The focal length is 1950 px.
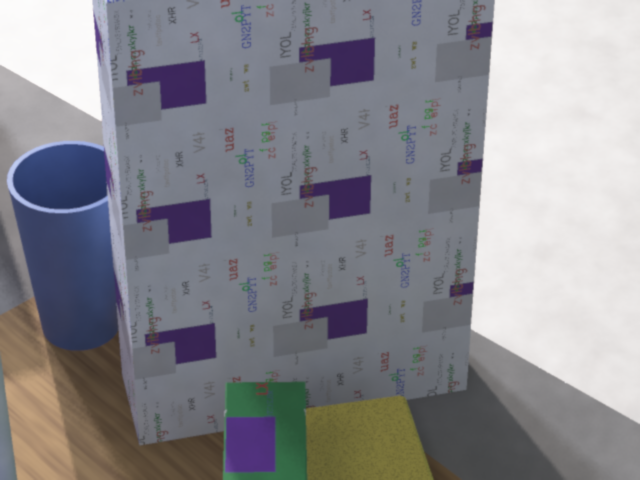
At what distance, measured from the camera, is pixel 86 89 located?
263.2 cm

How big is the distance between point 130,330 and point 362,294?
0.421 feet

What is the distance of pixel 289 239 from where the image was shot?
1031mm

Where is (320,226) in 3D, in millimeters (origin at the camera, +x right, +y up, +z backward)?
(0, 7, -1030)

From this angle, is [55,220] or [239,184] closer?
[239,184]

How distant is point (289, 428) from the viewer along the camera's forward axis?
883mm

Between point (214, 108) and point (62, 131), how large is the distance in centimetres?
38.6

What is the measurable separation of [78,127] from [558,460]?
1.421 feet

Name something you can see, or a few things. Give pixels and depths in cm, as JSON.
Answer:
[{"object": "cup", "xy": [67, 241], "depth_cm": 109.7}]

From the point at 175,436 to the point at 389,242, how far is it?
17.0 cm

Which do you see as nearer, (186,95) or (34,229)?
(186,95)

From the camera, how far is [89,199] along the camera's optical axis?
115.0 cm

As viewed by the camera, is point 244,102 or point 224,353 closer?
point 244,102

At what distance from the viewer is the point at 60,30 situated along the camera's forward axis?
2.742 m

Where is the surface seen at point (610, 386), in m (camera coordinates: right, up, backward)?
(0.326, -0.165, -2.191)

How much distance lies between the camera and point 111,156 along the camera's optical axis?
100.2 centimetres

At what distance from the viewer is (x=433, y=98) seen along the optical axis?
3.264ft

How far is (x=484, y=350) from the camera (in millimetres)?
1163
